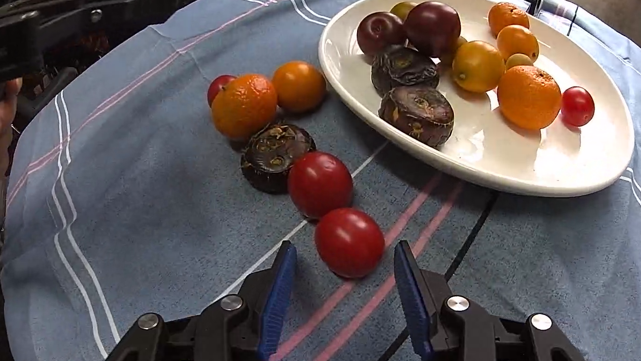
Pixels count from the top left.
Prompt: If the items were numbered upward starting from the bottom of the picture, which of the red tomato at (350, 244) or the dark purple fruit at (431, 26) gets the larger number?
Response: the dark purple fruit

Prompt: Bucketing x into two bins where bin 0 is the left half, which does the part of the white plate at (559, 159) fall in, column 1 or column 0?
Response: column 1

